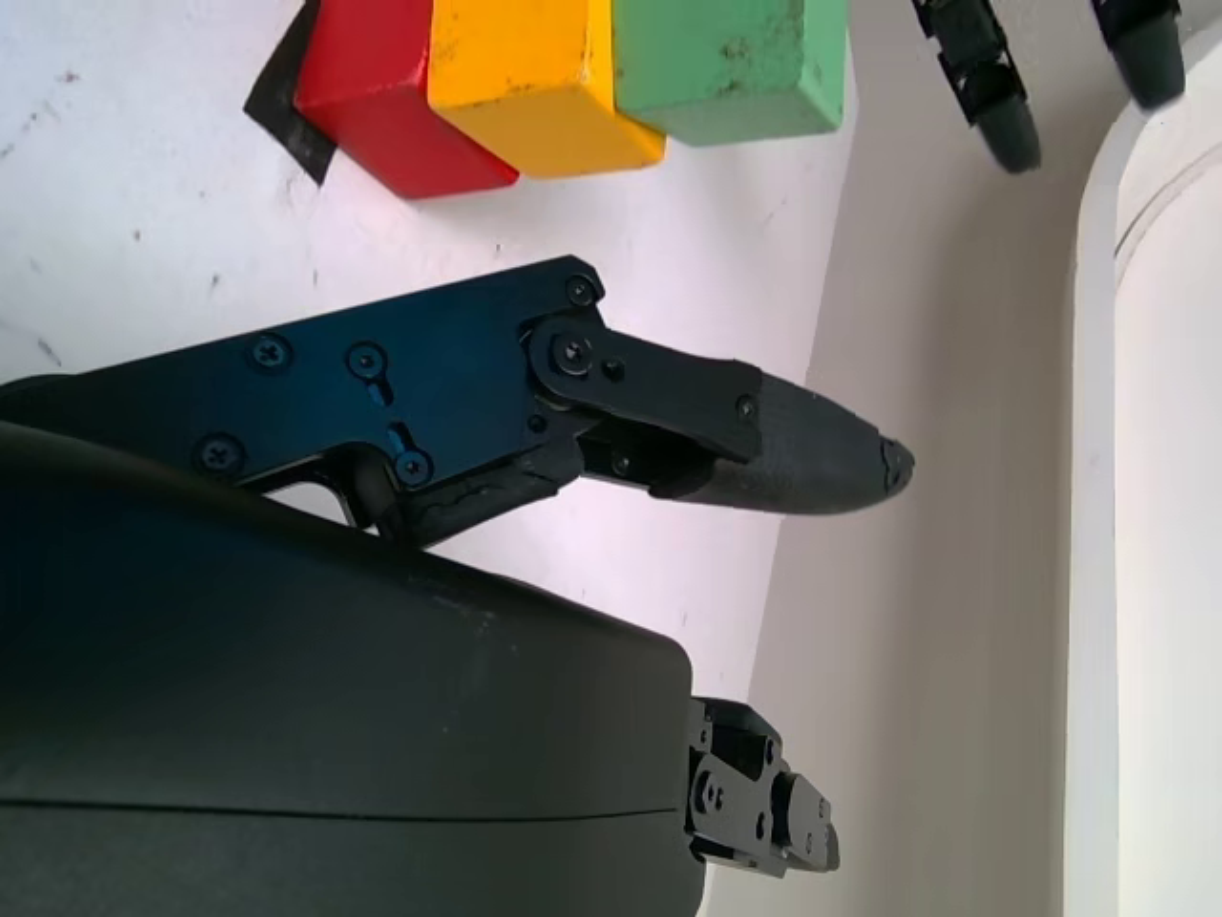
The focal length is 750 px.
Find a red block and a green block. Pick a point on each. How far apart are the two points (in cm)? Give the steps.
Red block: pixel (363, 86), depth ≈ 19.9 cm
Green block: pixel (715, 71), depth ≈ 17.8 cm
Difference across the image ≈ 9.2 cm
Depth difference = 19.9 - 17.8 = 2.1 cm
Total distance = sqrt(difference across the image^2 + depth difference^2) = sqrt(9.2^2 + 2.1^2) = 9.4 cm
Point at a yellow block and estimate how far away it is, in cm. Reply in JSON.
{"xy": [520, 67], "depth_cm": 18.2}
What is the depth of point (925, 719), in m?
0.825
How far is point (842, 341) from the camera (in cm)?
102.9
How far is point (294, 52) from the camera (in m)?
0.212
